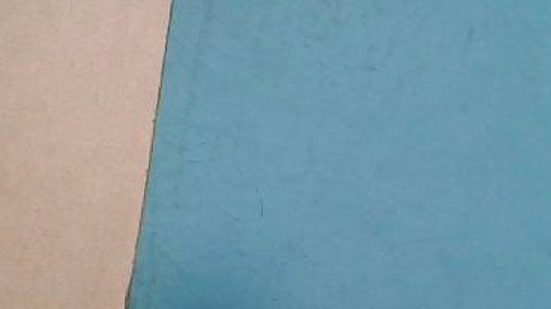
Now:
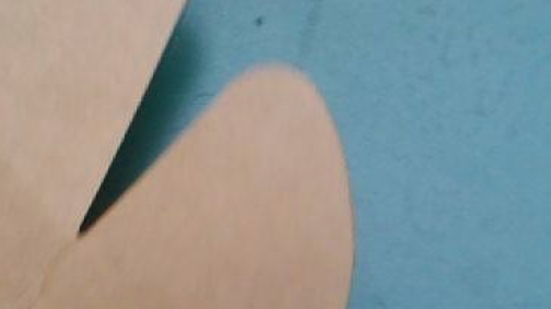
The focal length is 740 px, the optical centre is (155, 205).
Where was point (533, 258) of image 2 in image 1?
[425, 198]
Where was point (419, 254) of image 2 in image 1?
[323, 201]
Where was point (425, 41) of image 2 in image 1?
[319, 4]
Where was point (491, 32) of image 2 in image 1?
out of view
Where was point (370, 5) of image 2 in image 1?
out of view
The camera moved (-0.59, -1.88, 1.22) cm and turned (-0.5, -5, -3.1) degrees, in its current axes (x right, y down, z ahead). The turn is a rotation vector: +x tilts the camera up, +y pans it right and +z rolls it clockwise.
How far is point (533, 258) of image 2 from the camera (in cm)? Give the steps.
Same point in image 1: (425, 198)
Lens distortion: small
With the camera's turn undone = (425, 198) rotated by (0.5, 5, 3.1) degrees = (501, 208)
Disparity in y = 208 − 258 = -50 px
Pixels from centre = 208 − 205 = 3 px
Depth = (focal length × move down − pixels from centre × move ahead) / disparity = (740 × (-1.88) − 3 × 1.22) / (-50) = (-1391.2 − 3.66) / (-50) = -1394.86 / (-50) = 27.9 cm
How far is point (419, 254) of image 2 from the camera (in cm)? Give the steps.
Same point in image 1: (323, 201)
Lens distortion: small
With the camera's turn undone = (323, 201) rotated by (0.5, 5, 3.1) degrees = (393, 205)
Disparity in y = 205 − 254 = -49 px
Pixels from centre = 205 − 205 = 0 px
Depth = (focal length × move down − pixels from centre × move ahead) / disparity = (740 × (-1.88) − 0 × 1.22) / (-49) = (-1391.2 − 0) / (-49) = -1391.2 / (-49) = 28.4 cm
